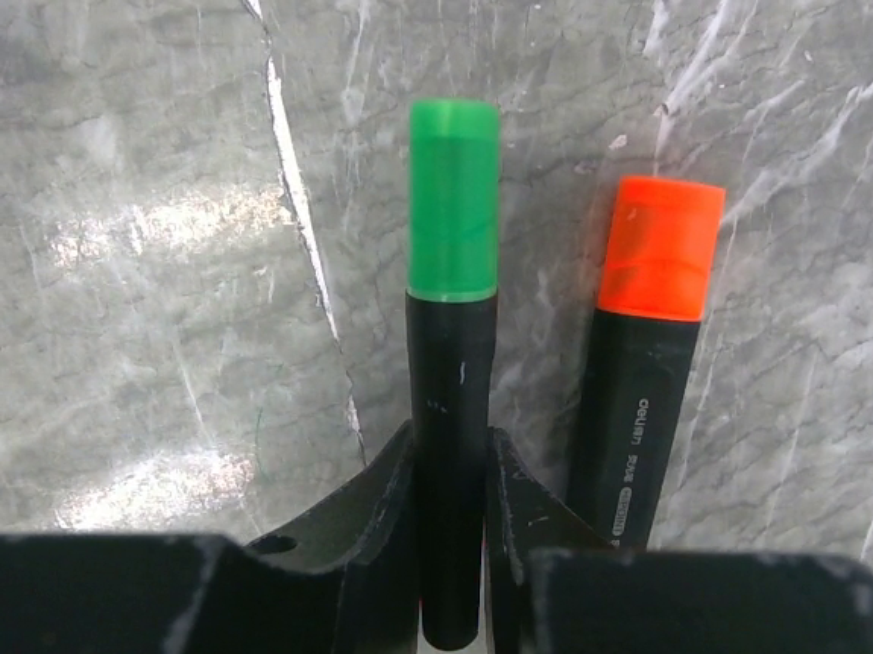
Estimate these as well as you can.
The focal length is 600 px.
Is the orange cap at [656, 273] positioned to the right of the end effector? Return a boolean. true
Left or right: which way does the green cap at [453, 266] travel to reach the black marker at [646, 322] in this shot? right
